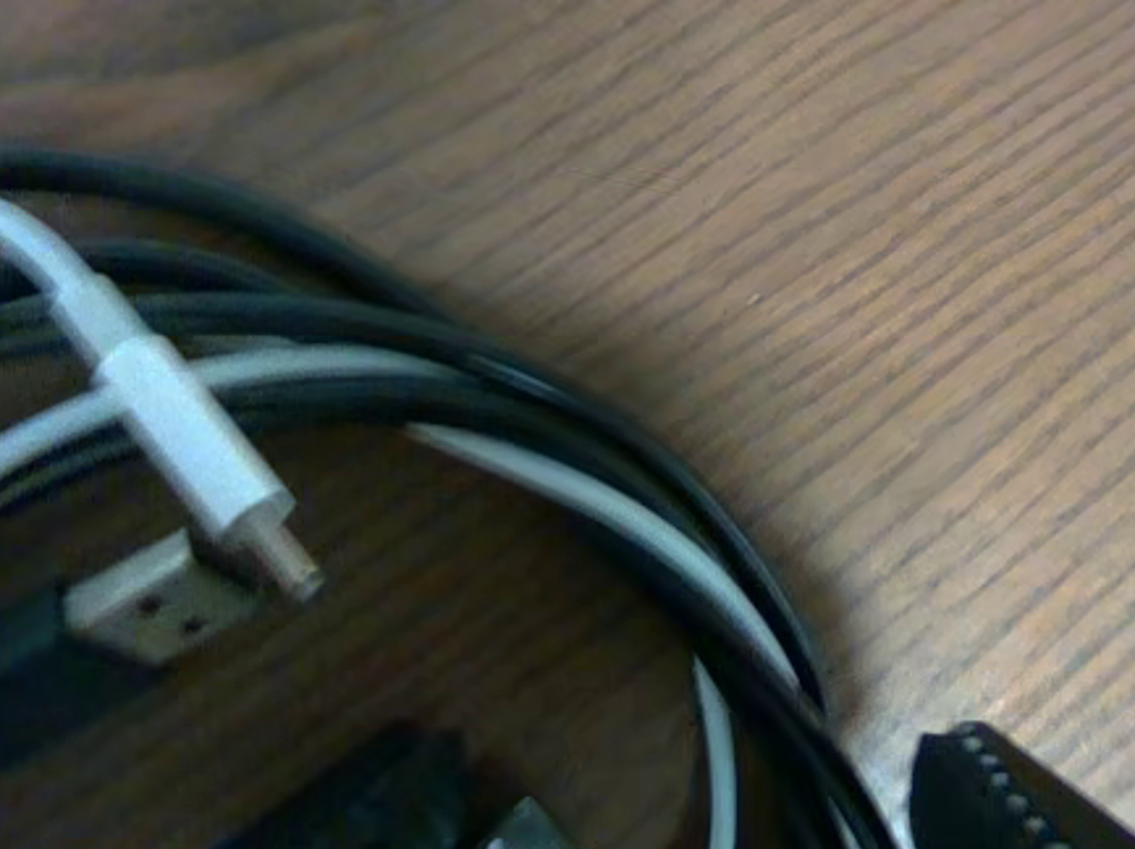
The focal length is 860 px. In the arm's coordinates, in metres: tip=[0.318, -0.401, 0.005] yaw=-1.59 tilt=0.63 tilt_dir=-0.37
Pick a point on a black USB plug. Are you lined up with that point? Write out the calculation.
Black USB plug: at (3, 690)
Spot straight below the gripper: (660, 757)
Gap right in the picture: about -0.067 m
Gap up in the picture: about 0.010 m
Picture right, in the arm's axes = (cos(yaw), sin(yaw)) = (cos(-1.59), sin(-1.59)) = (-0.019, -1.000)
Picture up, in the arm's axes = (-sin(yaw), cos(yaw)) = (1.000, -0.019)
Move = gap right * picture right + gap up * picture up = -0.067 * (-0.019, -1.000) + 0.010 * (1.000, -0.019) = (0.011, 0.067) m
Target = tip + move = (0.318, -0.401) + (0.011, 0.067) = (0.329, -0.334) m
Length of the move = sqrt(0.011^2 + 0.067^2) = 0.068 m
Lined up (within 0.02 m)? 0.068 >= 0.02, so no
